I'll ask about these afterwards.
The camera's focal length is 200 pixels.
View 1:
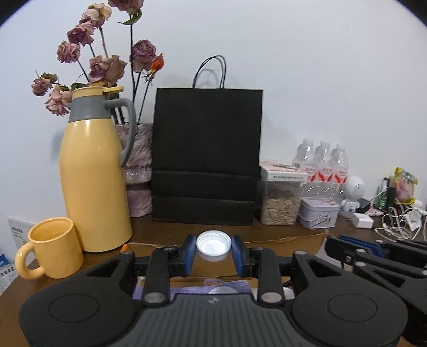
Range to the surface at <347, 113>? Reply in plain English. From the viewpoint of this photo, the surface at <347, 113> is 50.7 centimeters away.
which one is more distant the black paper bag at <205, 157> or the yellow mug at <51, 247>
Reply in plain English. When the black paper bag at <205, 157> and the yellow mug at <51, 247> are compared by camera distance, the farther is the black paper bag.
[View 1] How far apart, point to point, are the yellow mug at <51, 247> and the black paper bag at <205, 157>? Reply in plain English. The yellow mug at <51, 247> and the black paper bag at <205, 157> are 36.6 centimeters apart.
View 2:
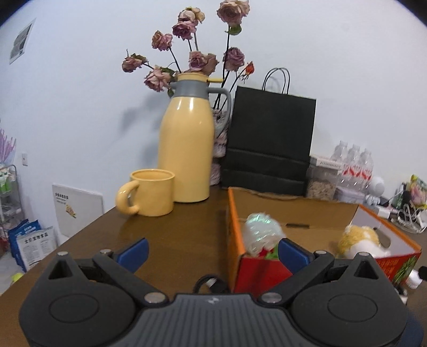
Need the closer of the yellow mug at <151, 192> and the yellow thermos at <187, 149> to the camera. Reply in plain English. Weighing the yellow mug at <151, 192> against the yellow thermos at <187, 149> for camera distance, the nearer is the yellow mug.
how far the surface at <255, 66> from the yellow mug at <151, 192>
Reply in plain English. The distance separating the surface at <255, 66> and the yellow mug at <151, 192> is roughly 57.1 centimeters.
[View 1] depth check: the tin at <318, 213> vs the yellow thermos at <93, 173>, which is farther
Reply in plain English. Checking the tin at <318, 213> against the yellow thermos at <93, 173>, the farther from the camera turns out to be the tin.
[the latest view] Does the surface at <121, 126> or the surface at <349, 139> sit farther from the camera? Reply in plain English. Of the two, the surface at <121, 126> and the surface at <349, 139>, the farther is the surface at <121, 126>.
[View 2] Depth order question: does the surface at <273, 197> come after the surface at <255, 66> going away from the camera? nope
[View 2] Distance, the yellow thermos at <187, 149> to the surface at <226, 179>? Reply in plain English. In the real scene, the yellow thermos at <187, 149> and the surface at <226, 179> are separated by 20.8 centimeters, point to point.
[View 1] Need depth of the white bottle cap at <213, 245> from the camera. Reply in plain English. The camera sees the white bottle cap at <213, 245> at a depth of 13.6 centimeters.
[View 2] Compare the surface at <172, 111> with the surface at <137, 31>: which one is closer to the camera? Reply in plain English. Of the surface at <172, 111> and the surface at <137, 31>, the lower depth value goes to the surface at <172, 111>.
